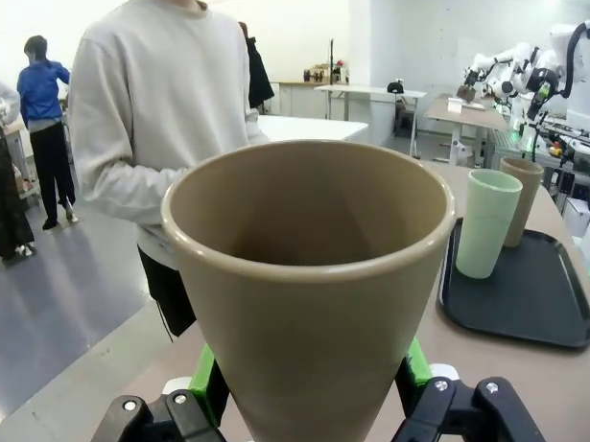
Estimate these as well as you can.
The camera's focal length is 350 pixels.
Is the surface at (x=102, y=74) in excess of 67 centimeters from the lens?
No.
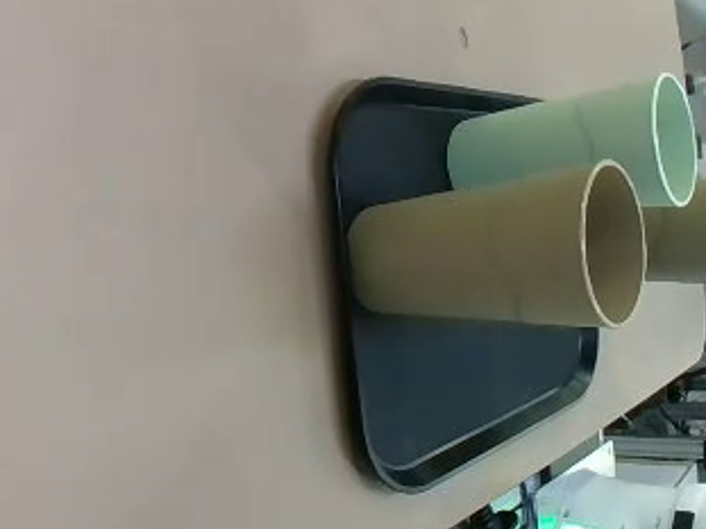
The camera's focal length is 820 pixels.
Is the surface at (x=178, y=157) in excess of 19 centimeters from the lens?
Yes.
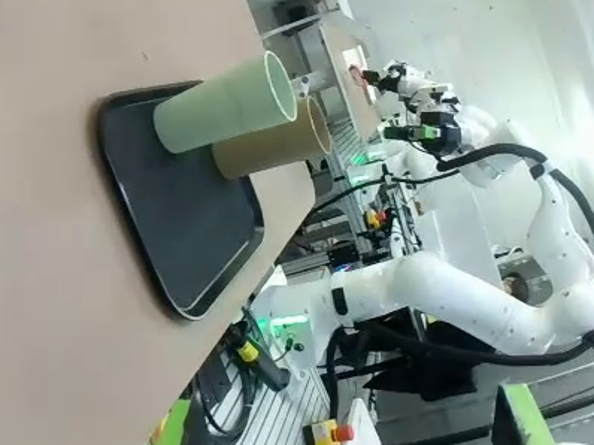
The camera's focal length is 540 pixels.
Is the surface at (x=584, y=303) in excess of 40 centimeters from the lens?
Yes.
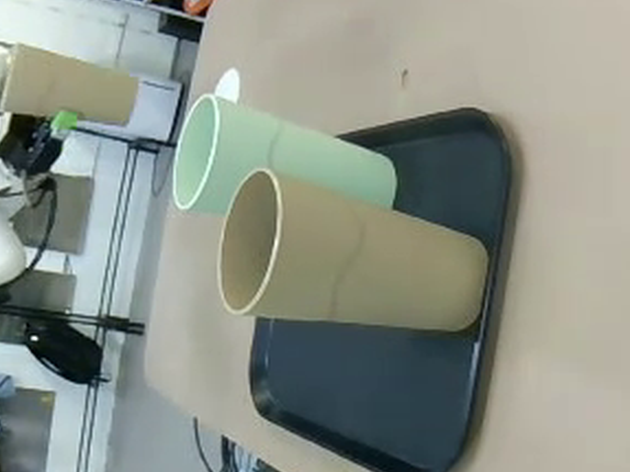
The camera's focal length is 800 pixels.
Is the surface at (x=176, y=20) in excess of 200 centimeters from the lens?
Yes.
